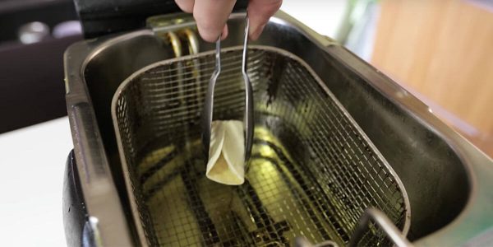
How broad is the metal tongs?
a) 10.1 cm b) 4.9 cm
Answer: b
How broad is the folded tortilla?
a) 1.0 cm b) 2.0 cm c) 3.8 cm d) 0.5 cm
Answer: c
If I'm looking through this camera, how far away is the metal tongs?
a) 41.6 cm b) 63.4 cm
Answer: b
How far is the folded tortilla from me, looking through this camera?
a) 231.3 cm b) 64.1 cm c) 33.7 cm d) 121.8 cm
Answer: b
